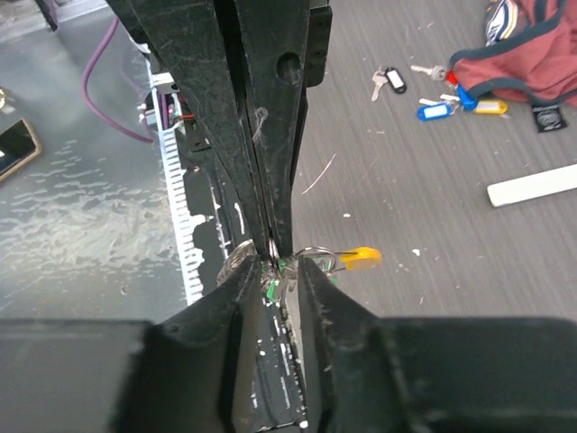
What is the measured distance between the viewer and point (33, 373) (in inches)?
1.25

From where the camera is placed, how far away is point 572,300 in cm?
44.0

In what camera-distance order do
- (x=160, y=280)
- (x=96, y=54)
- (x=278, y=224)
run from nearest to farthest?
(x=278, y=224) < (x=160, y=280) < (x=96, y=54)

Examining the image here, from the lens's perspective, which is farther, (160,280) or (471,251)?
(160,280)

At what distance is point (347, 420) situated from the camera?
0.209ft

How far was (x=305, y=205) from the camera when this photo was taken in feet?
1.699

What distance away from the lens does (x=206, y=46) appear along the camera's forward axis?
0.101 meters

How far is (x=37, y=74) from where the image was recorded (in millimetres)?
649

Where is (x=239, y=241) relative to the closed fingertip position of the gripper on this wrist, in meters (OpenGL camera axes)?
(-0.062, -0.012, -0.369)

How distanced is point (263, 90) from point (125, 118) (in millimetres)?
567

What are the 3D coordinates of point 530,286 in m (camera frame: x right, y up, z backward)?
(0.317, -0.085, -0.450)

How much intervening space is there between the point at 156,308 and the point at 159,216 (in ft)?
0.452

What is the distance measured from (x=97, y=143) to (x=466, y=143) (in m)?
0.583

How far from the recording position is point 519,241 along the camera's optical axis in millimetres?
465

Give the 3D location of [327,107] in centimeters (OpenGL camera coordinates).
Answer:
(6.9, 17.5, -55.0)

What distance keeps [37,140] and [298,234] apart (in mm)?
480

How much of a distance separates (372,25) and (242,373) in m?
0.617

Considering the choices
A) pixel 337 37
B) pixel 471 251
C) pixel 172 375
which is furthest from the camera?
pixel 337 37

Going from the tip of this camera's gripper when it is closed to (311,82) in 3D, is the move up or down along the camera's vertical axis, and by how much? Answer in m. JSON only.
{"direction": "up", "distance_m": 0.081}

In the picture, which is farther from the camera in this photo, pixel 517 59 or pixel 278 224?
pixel 517 59

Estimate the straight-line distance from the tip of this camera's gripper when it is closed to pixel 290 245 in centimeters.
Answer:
0.9

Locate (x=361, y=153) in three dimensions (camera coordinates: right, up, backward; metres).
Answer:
(0.115, 0.099, -0.525)

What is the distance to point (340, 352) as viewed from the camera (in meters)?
0.054

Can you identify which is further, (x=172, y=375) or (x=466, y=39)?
(x=466, y=39)

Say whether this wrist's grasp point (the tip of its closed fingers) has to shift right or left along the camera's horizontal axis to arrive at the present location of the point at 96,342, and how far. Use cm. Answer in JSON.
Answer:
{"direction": "left", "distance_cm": 1.6}

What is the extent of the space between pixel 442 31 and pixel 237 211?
1.412ft

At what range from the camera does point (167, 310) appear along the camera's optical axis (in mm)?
507
